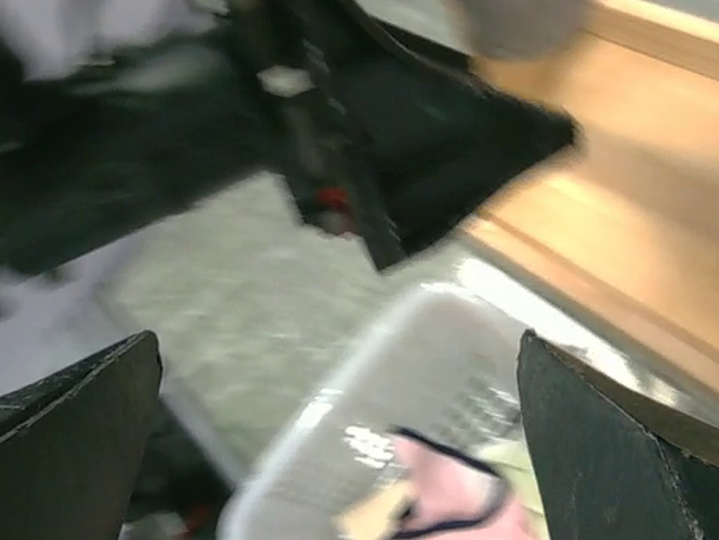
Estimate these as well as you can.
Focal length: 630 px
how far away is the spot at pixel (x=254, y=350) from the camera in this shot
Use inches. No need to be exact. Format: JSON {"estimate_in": 25}
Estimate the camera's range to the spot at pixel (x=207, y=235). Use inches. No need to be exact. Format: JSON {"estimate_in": 28}
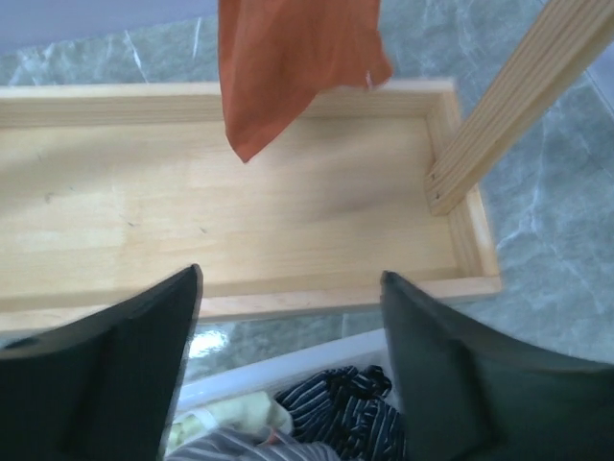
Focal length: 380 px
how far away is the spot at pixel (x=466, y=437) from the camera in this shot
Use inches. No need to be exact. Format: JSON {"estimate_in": 3}
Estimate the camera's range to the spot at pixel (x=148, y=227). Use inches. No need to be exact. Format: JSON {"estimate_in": 15}
